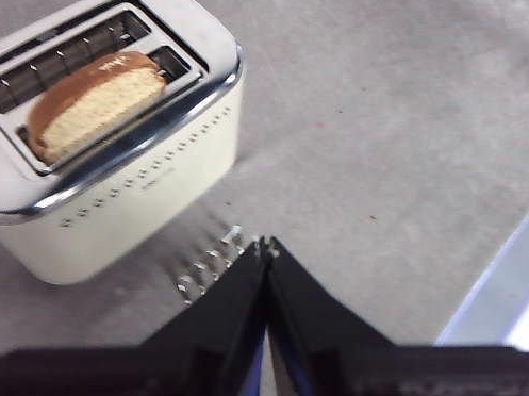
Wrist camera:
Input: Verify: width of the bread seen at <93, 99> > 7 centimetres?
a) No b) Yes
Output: a) No
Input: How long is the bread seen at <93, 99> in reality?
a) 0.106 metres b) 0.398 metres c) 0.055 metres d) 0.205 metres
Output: a) 0.106 metres
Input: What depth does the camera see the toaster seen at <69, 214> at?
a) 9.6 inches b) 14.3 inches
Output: b) 14.3 inches
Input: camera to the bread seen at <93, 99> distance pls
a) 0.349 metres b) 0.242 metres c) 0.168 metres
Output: a) 0.349 metres
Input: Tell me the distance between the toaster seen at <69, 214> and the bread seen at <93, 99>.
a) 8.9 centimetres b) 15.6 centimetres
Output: a) 8.9 centimetres
